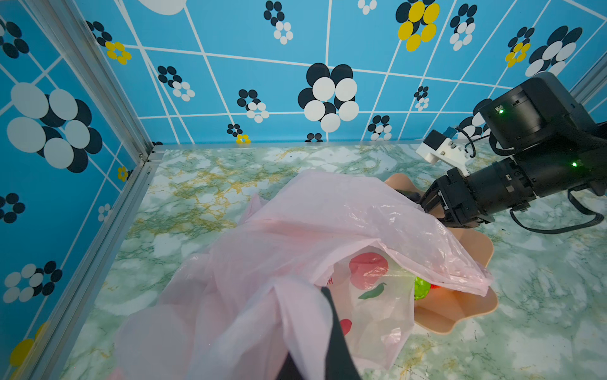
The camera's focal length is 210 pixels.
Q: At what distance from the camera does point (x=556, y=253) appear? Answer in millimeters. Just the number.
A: 422
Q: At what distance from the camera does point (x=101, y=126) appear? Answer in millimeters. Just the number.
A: 431
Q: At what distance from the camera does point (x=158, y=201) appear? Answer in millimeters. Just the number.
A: 416
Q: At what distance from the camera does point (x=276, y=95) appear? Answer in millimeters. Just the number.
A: 508
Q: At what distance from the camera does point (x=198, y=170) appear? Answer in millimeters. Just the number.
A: 478
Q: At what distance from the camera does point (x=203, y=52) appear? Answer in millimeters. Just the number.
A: 424
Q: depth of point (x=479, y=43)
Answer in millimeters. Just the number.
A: 497
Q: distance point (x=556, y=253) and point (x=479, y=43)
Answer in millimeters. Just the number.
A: 453
